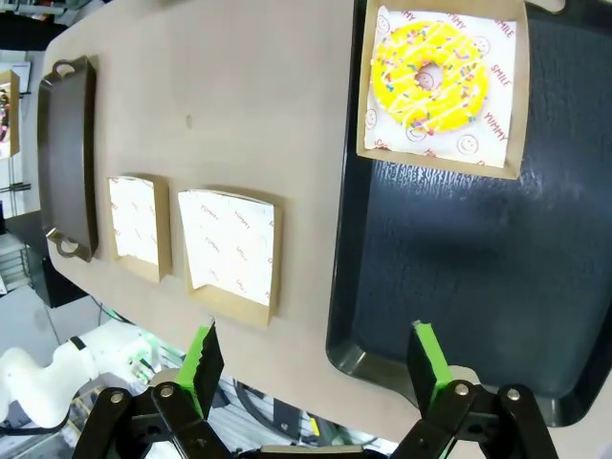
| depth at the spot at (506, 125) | 236mm. |
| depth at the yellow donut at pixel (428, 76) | 237mm. |
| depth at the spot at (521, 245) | 260mm. |
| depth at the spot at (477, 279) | 285mm. |
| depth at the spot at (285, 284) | 392mm. |
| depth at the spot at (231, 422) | 736mm. |
